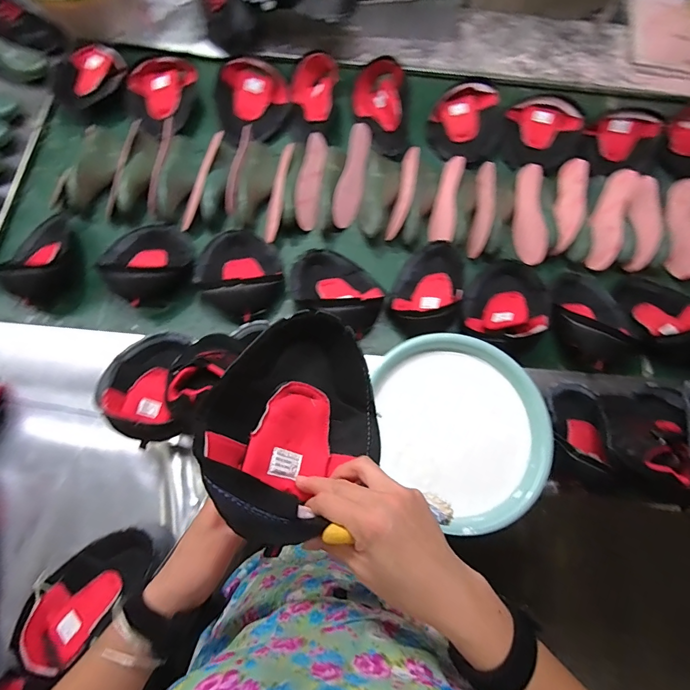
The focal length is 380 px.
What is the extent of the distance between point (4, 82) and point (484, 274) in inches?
47.22

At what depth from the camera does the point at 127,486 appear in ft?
2.160

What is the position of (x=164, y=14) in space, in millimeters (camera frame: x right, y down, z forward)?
(-467, -857, 995)

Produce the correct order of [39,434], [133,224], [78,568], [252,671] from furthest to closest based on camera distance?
1. [133,224]
2. [39,434]
3. [78,568]
4. [252,671]

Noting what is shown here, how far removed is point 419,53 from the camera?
1.003 metres

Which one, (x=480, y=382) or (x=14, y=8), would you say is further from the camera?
(x=14, y=8)

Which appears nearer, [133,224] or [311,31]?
[133,224]

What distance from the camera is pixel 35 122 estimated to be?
35.05 inches

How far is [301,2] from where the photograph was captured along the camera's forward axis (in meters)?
0.875

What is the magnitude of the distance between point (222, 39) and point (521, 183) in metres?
0.803

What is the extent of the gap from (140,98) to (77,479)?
871 mm

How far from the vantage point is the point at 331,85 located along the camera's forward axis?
892 mm

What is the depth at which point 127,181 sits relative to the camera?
2.686 ft

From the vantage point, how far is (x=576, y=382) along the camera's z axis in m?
0.753

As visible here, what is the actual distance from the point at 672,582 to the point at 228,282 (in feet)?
5.119

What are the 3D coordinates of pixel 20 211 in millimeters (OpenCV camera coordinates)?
(-693, -286, 821)

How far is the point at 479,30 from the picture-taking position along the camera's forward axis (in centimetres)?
101.9

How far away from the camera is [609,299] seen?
77.7cm

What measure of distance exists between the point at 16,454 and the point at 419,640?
0.721 metres

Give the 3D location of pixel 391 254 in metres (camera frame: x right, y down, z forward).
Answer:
(0.104, -0.203, 0.858)

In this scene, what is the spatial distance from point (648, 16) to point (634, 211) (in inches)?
25.62

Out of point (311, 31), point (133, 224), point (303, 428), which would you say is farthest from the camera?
point (311, 31)

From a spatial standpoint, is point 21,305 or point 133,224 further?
point 133,224
